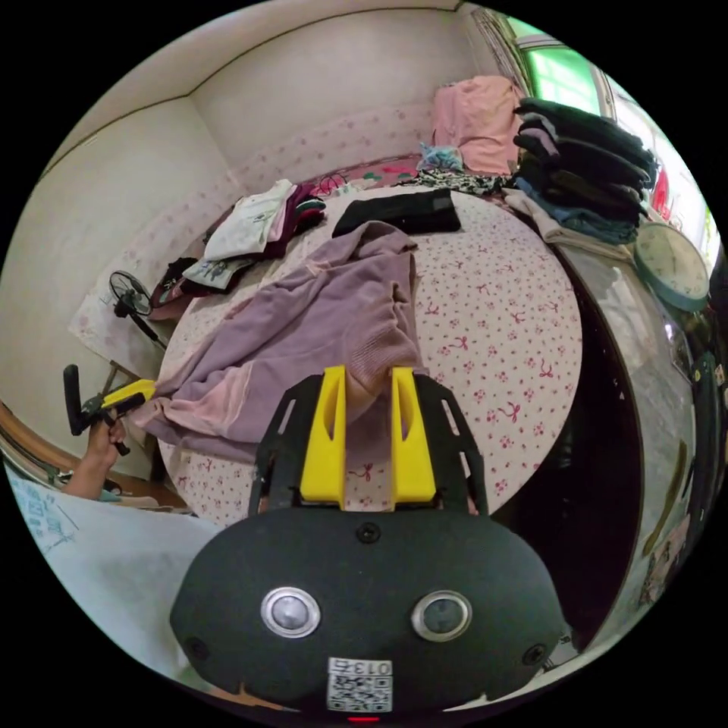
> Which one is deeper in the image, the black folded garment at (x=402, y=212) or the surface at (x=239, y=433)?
black folded garment at (x=402, y=212)
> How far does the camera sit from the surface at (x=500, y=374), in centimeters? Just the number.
25.6
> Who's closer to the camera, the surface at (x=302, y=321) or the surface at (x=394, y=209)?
surface at (x=302, y=321)
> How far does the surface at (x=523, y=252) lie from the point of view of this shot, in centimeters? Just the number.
35.0
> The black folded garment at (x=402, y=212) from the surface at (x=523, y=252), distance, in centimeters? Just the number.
31.0
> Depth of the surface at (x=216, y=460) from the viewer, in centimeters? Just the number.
29.5
